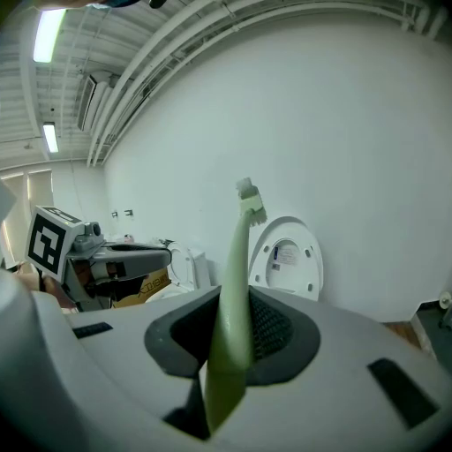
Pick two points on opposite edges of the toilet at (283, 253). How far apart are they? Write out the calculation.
True size ~ 38.6 cm
Opposite edges: (255, 246), (323, 264)
Apparent size = sqrt((323 - 255)**2 + (264 - 246)**2) = 70 px
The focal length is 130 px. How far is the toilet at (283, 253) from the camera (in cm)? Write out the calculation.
Depth = focal length * true size / apparent size = 130 * 38.6 / 70 = 71.7 cm
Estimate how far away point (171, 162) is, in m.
1.243
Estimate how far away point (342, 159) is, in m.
0.557
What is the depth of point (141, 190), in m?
1.688
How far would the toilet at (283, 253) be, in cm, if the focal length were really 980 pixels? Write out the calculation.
Depth = focal length * true size / apparent size = 980 * 38.6 / 70 = 540.4 cm
